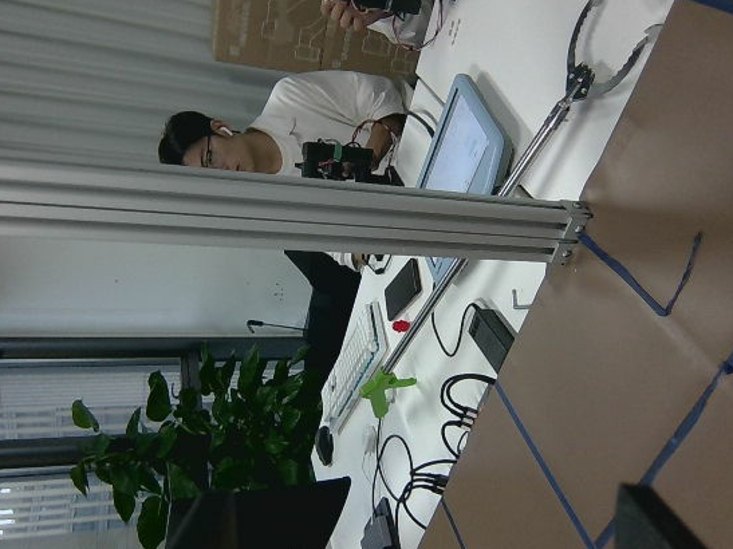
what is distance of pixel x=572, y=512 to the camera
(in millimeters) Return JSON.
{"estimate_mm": 661}
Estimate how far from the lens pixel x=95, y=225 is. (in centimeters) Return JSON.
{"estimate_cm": 50.2}
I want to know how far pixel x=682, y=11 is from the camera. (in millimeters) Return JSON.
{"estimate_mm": 543}
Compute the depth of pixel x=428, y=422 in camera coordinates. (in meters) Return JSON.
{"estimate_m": 1.154}
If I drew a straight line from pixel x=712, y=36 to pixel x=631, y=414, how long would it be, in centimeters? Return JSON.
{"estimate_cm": 34.1}
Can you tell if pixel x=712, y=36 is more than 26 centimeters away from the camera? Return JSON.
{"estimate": true}
